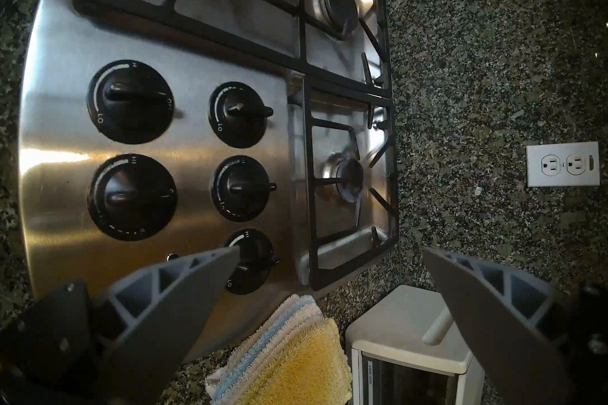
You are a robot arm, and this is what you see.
From the image, the width of the black knob located at (132,100) is estimated at 6.8 centimetres.
As the crow flies, the black knob located at (132,100) to the steel stove located at (62,135) is 5.8 centimetres.
